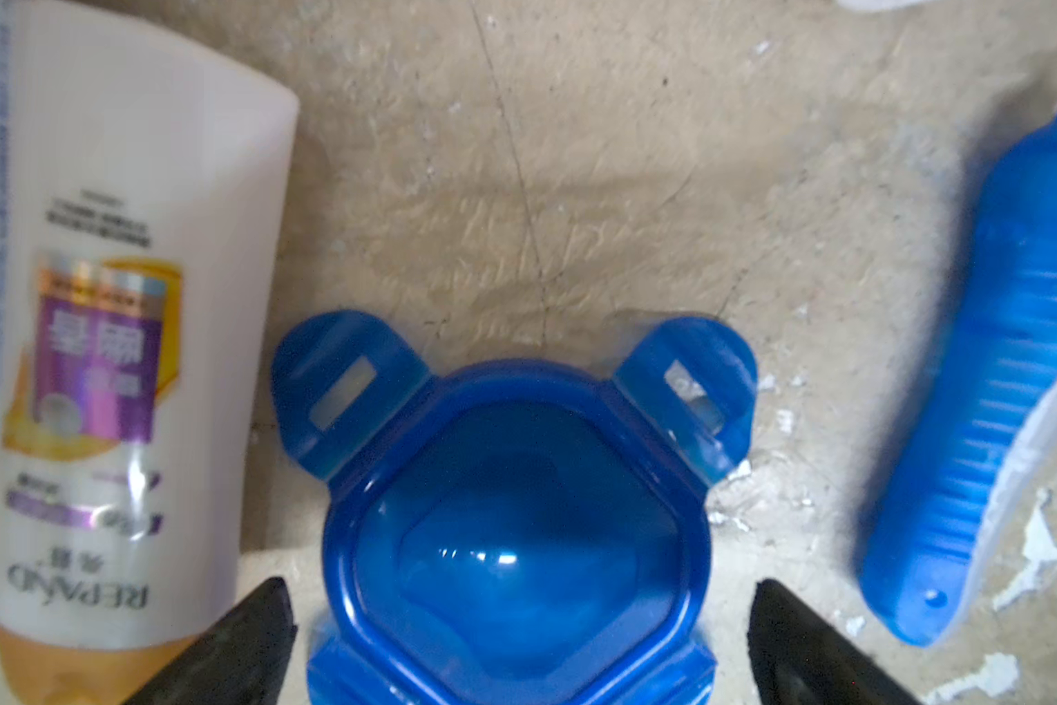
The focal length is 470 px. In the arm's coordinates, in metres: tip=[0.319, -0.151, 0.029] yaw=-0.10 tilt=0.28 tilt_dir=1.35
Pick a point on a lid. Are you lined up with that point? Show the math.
Lid: pixel (515, 547)
Where the gripper would land: (519, 572)
Gap right in the picture ≈ -0.001 m
Gap up in the picture ≈ 0.006 m
Picture right, in the arm's axes = (cos(yaw), sin(yaw)) = (cos(-0.10), sin(-0.10)) = (0.995, -0.100)
Picture up, in the arm's axes = (-sin(yaw), cos(yaw)) = (0.100, 0.995)
Move = gap right · picture right + gap up · picture up = -0.001 · (0.995, -0.100) + 0.006 · (0.100, 0.995) = (0.000, 0.006) m
Target = tip + move = (0.319, -0.151) + (0.000, 0.006) = (0.319, -0.145) m
Length of the move = √(0.000² + 0.006²) = 0.006 m
Lined up (within 0.02 m)? 0.006 < 0.02, so yes
